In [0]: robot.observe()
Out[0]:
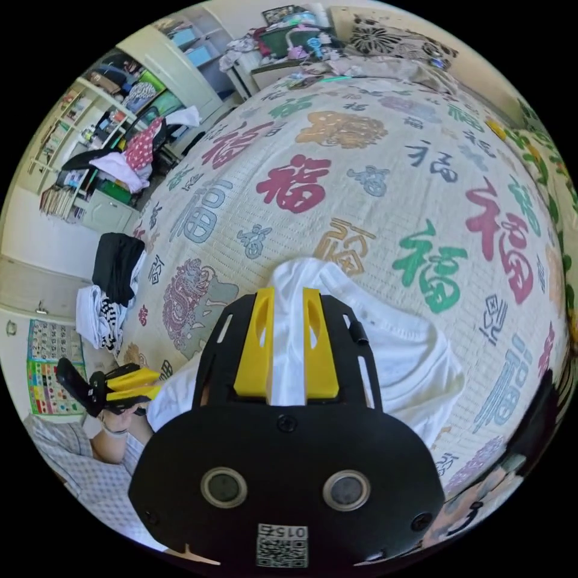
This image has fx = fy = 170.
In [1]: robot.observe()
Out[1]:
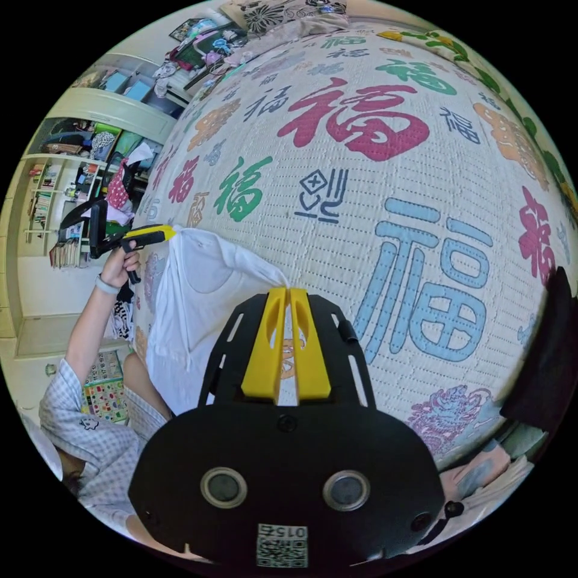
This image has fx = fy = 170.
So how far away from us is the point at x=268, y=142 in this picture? 17 cm
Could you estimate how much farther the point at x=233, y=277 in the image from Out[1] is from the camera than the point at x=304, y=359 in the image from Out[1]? 12 cm
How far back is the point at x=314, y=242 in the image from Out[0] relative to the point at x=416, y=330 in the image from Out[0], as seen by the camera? 5 cm
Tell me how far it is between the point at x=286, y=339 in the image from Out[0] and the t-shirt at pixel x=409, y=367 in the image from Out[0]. 13 cm
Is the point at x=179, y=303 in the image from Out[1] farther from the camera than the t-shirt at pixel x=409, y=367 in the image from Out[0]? yes
